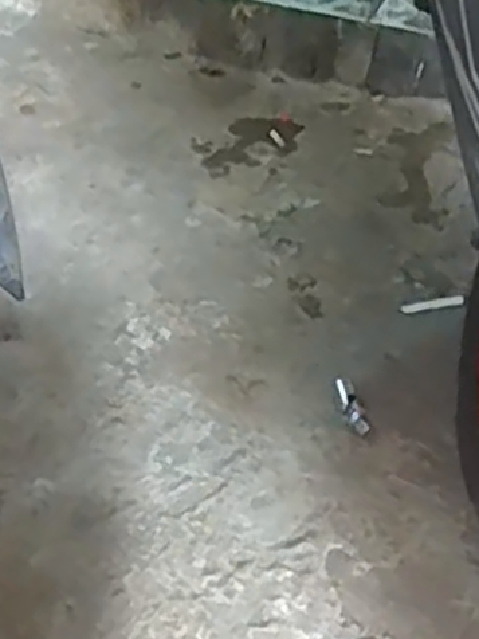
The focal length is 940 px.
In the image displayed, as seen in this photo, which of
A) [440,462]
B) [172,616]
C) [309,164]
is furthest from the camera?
[309,164]

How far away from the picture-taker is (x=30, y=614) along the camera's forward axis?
0.86 meters

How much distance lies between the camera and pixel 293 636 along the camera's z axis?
2.786ft

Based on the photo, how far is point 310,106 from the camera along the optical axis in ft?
4.92

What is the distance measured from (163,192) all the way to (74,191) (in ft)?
0.41

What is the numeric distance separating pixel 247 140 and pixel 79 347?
0.49m

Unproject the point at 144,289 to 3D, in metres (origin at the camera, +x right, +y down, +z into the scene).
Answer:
(-0.119, -0.038, 1.165)

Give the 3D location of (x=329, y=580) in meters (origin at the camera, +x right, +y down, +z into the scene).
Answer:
(0.084, 0.246, 0.894)

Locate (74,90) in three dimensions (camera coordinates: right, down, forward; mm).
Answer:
(-268, -371, 1501)

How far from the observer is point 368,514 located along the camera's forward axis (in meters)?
0.94

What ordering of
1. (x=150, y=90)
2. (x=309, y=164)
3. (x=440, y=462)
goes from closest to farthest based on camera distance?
(x=440, y=462) → (x=309, y=164) → (x=150, y=90)

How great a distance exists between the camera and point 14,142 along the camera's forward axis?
135.0 centimetres

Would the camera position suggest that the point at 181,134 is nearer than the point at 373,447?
No

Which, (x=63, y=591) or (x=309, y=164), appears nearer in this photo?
(x=63, y=591)

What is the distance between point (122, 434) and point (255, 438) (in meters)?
0.14

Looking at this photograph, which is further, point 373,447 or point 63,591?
point 373,447

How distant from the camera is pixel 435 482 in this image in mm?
969

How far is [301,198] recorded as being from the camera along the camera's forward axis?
1316 mm

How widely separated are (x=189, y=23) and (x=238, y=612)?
1.02 m

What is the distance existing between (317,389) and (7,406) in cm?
34.6

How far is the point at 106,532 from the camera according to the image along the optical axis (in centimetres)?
92.1

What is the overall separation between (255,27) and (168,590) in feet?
3.15

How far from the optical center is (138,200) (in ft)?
4.26
